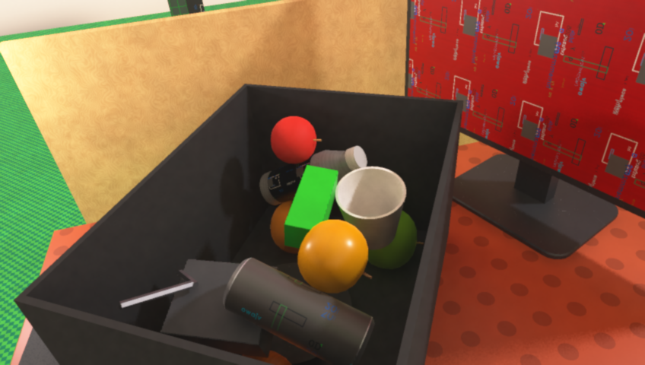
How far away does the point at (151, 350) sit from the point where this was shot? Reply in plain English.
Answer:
The picture puts the point at (151, 350) at a depth of 33.1 cm.
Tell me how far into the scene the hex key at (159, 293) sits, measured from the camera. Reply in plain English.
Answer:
The camera sees the hex key at (159, 293) at a depth of 43.8 cm.
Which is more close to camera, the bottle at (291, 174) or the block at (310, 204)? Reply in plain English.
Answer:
Comparing the bottle at (291, 174) with the block at (310, 204), the nearer to the camera is the block.
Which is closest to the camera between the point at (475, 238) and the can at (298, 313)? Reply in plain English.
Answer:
Of the point at (475, 238) and the can at (298, 313), the shallower in depth is the can at (298, 313).
